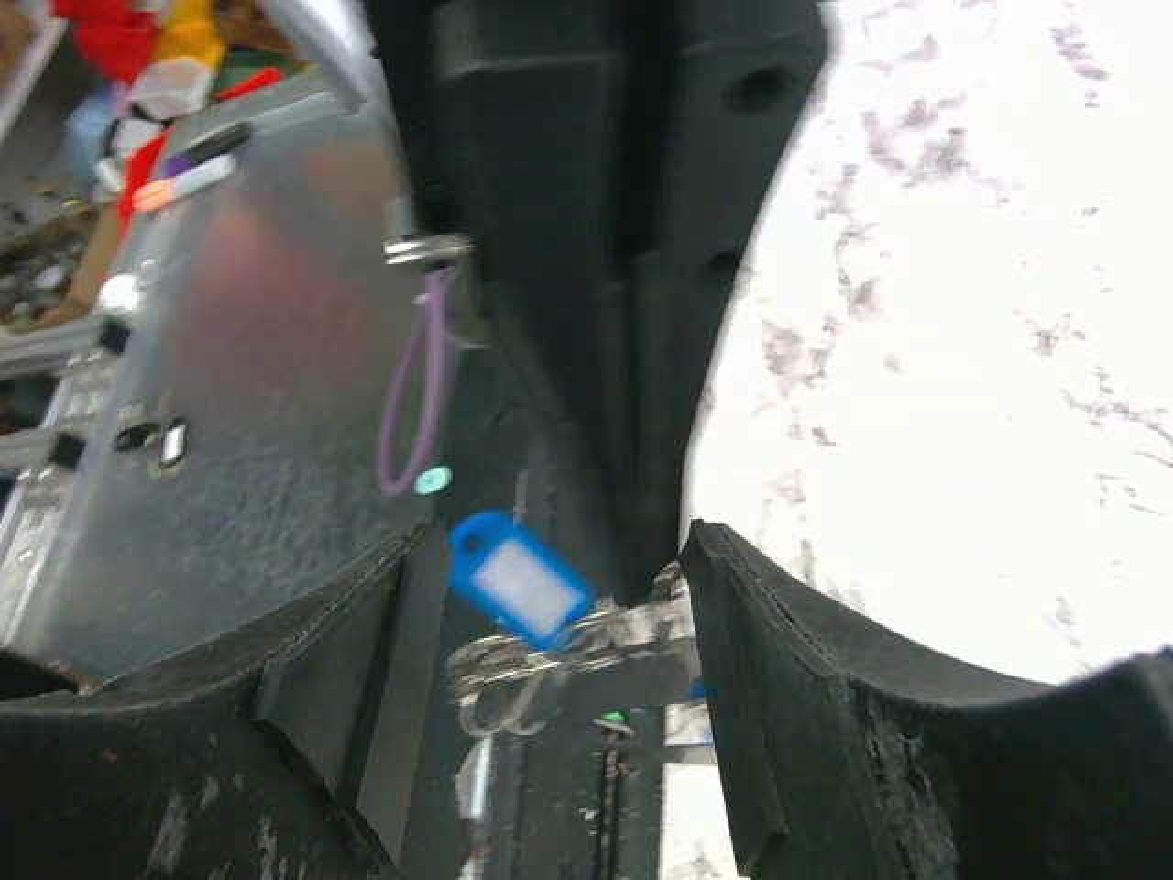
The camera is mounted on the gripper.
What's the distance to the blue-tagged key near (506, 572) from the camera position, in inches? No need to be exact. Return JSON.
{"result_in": 7}
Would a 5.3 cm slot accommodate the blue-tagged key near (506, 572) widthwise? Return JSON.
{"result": true}
